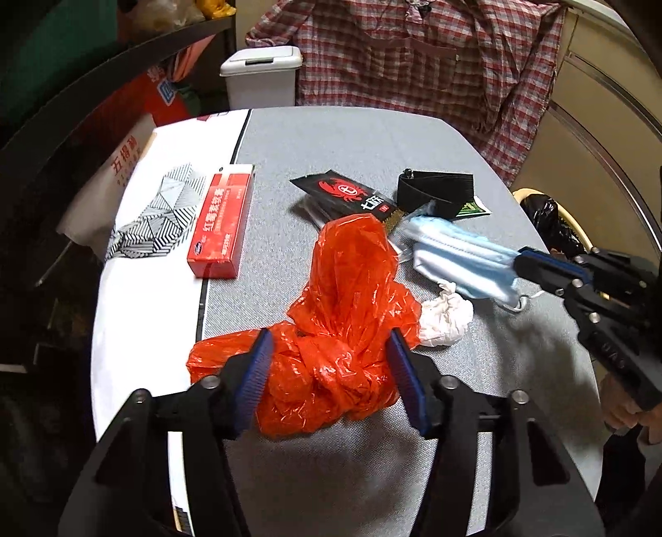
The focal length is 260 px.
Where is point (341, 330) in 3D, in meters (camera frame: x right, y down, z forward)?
(0.005, 0.028, 0.113)

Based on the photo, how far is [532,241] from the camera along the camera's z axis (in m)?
0.235

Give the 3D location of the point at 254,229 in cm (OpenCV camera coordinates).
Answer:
(-6.3, -3.3, 20.1)

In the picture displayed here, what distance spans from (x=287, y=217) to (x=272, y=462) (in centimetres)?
18.5

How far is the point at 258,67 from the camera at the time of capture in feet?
1.364

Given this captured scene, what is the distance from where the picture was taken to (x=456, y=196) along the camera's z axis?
0.653ft

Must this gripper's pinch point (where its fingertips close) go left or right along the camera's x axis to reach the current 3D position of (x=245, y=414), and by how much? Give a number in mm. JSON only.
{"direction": "left", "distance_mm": 28}

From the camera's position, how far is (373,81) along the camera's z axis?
0.677m

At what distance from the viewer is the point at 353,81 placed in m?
0.686

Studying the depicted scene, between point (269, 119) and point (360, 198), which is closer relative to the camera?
point (360, 198)

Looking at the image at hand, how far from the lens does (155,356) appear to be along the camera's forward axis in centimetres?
13.8

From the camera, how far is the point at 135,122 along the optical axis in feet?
0.841

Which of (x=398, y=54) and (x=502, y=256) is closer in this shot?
(x=502, y=256)

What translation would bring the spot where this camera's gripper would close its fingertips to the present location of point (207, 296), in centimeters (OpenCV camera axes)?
(-8.8, -1.5, 3.5)

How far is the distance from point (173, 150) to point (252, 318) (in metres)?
0.240

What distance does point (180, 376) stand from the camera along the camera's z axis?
0.134m

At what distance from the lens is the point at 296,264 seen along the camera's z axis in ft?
0.615

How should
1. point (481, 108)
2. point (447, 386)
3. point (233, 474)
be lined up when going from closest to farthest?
point (447, 386) < point (233, 474) < point (481, 108)

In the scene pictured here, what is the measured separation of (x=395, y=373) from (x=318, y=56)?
33.03 inches

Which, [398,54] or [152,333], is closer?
[152,333]

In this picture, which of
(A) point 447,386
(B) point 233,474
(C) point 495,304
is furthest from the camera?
(C) point 495,304

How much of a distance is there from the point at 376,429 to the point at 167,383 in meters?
0.137

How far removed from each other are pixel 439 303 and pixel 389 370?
0.222ft

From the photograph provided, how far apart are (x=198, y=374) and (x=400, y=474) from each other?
0.133 meters

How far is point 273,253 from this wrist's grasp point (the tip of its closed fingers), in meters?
0.088

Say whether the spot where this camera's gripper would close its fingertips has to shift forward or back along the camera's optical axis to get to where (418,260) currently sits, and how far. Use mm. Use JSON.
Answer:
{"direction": "forward", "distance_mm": 52}

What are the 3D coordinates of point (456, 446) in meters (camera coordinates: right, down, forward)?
(0.032, 0.045, 0.048)
